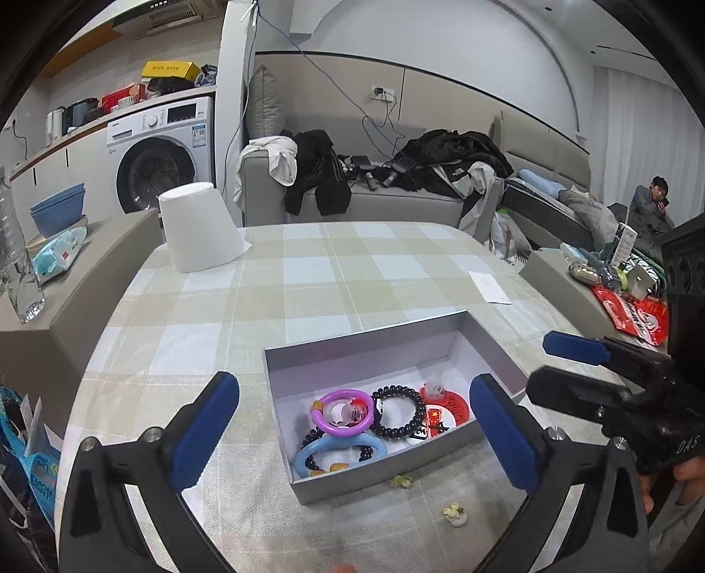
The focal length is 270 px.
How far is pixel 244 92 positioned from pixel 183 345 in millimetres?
1306

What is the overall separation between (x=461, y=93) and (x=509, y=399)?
7.577 feet

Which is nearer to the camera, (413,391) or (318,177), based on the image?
(413,391)

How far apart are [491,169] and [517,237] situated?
0.591 m

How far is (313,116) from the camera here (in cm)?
137.3

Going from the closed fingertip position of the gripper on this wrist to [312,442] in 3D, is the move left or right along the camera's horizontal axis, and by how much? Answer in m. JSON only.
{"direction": "left", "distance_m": 0.028}

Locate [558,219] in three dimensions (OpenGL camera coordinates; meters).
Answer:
(1.412, 0.559, -1.407)

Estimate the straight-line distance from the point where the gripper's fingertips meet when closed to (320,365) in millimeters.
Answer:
81

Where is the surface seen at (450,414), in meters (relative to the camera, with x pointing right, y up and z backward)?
(0.080, -0.093, -0.199)

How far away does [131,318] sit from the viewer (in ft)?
0.868

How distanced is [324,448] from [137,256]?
49.2 centimetres

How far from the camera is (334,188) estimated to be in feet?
3.662

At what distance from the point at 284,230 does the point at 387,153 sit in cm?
132.1

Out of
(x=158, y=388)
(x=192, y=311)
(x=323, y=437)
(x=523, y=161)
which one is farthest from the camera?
(x=523, y=161)

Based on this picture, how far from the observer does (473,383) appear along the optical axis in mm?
106

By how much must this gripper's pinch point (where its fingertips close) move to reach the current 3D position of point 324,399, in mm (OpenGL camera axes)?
(-22, -45, -78)

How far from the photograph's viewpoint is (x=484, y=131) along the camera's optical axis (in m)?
1.721

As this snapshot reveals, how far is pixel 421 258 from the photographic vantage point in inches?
17.91

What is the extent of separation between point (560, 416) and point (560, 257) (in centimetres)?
39.2

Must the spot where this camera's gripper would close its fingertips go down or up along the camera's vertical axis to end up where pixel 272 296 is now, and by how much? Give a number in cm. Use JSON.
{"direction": "up", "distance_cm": 4.1}

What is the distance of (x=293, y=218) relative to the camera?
1119 mm

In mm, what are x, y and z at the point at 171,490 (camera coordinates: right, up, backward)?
(-44, -46, -43)

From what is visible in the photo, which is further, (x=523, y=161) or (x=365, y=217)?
(x=523, y=161)

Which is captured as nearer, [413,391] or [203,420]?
[203,420]

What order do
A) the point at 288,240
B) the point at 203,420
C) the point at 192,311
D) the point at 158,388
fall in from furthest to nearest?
the point at 288,240
the point at 192,311
the point at 158,388
the point at 203,420

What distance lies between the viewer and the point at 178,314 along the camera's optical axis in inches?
11.18

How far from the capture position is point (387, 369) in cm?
24.2
